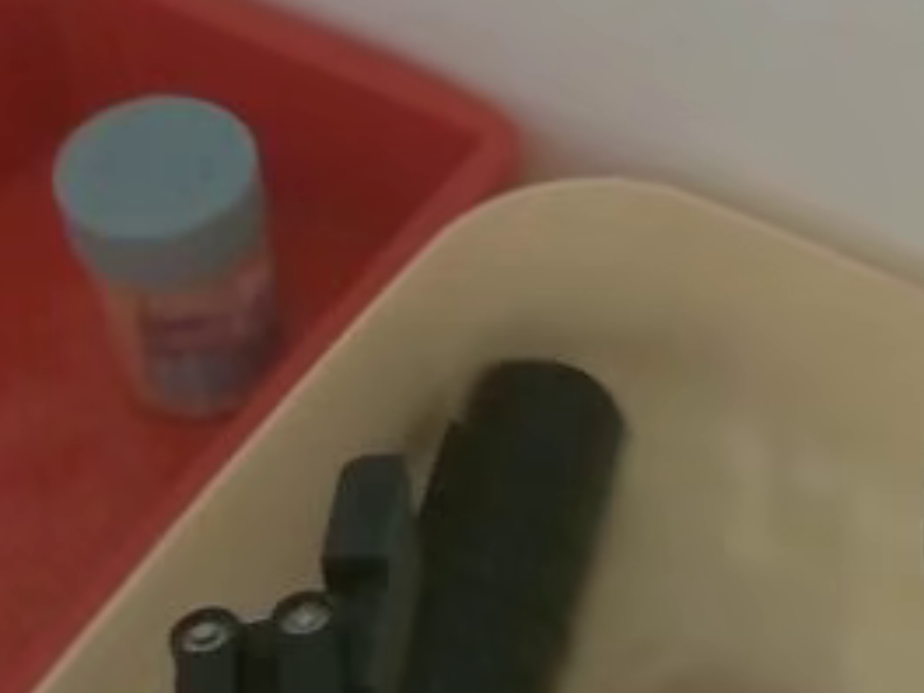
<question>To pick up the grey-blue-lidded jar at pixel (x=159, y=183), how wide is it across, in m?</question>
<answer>0.042</answer>
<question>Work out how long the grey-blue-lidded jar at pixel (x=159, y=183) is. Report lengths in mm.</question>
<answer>88</answer>
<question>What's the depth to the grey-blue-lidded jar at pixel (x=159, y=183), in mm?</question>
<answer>335</answer>
